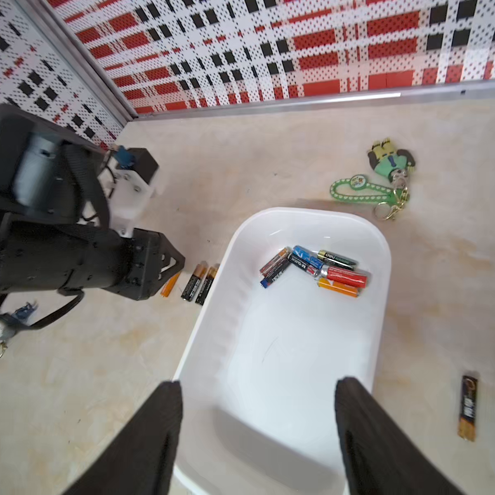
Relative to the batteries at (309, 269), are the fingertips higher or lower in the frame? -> Lower.
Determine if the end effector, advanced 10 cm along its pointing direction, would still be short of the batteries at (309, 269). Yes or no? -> Yes.
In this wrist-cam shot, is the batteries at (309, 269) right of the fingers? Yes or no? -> Yes.
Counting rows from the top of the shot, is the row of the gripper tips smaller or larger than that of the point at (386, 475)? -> Smaller.
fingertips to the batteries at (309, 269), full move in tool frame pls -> Right: 6.2 cm, down: 8.1 cm, forward: 21.6 cm.
